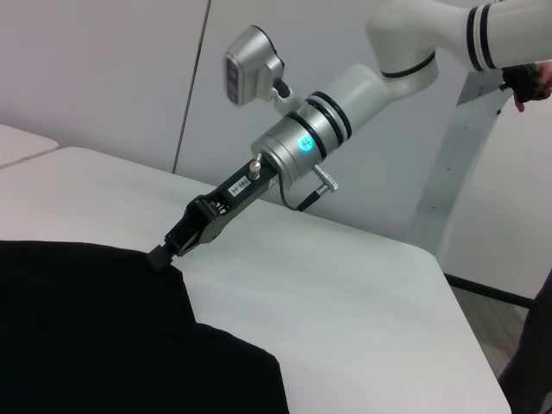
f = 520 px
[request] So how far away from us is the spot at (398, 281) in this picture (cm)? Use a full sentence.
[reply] The spot at (398, 281) has a depth from the camera of 62.1 cm.
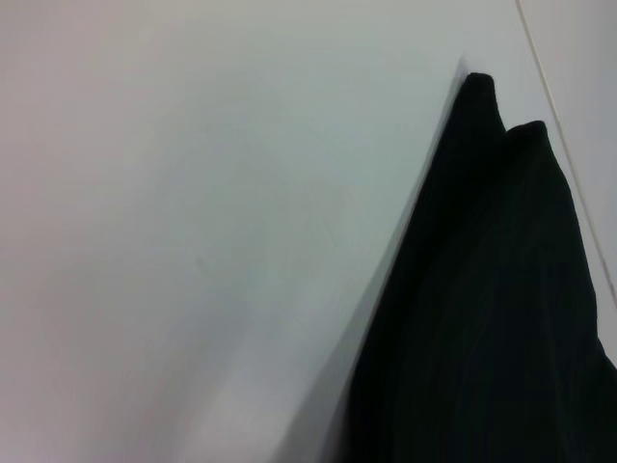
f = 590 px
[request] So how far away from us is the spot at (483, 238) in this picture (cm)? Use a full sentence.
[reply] The spot at (483, 238) has a depth from the camera of 22.1 cm.
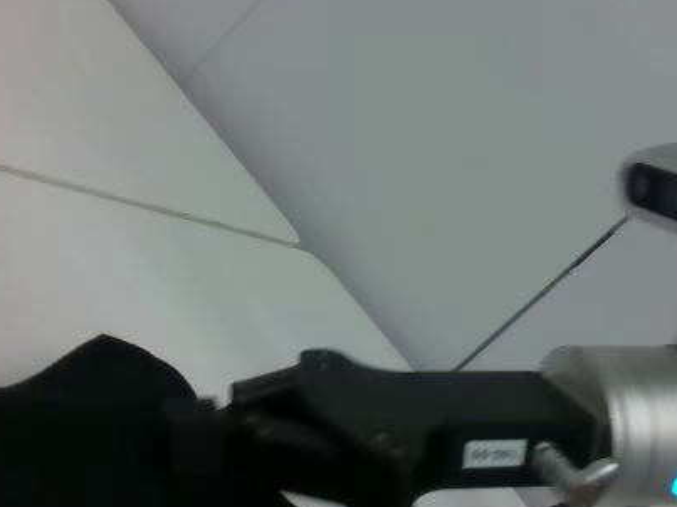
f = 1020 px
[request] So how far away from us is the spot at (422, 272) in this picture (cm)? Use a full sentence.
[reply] The spot at (422, 272) has a depth from the camera of 85.8 cm.
